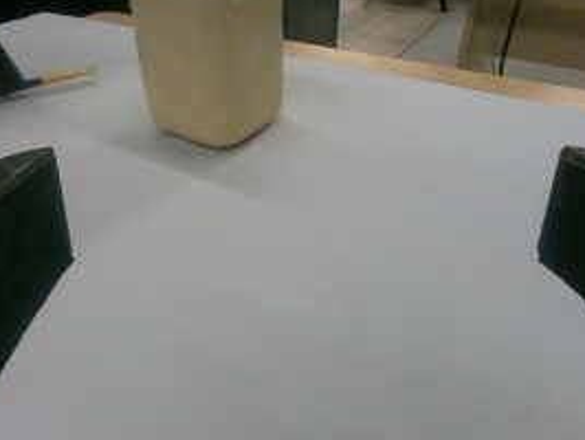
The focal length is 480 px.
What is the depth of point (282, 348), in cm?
20.3
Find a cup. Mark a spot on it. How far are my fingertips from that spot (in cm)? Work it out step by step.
Where the fingertips would meet: at (307, 203), depth ≈ 11.2 cm
Cup: at (207, 5), depth ≈ 28.0 cm
Ahead = object depth - fingertip depth = 28.0 - 11.2 = 16.8 cm
Right of the fingertips ≈ -4.5 cm
Down from the fingertips ≈ -10.6 cm
Straight-line distance = √(ahead² + right² + down²) = √(16.8² + (-4.5)² + (-10.6)²) = 20.4 cm
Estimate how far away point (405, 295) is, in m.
0.226
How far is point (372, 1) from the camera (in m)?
3.658
